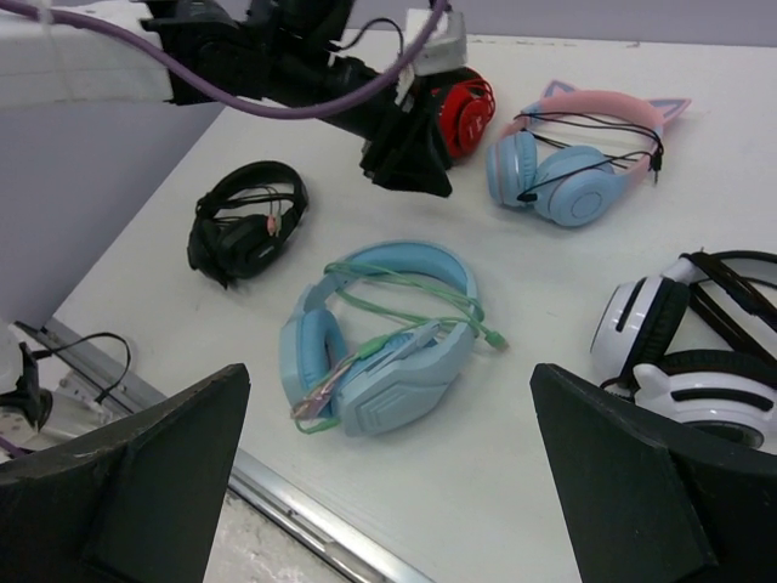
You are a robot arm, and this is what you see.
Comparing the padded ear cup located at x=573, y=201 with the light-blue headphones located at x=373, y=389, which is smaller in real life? The padded ear cup
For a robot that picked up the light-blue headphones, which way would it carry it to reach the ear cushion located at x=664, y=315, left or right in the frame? Right
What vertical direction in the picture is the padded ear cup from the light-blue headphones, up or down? Up
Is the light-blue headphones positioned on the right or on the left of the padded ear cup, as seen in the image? Left
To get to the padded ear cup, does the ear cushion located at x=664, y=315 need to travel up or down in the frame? Up
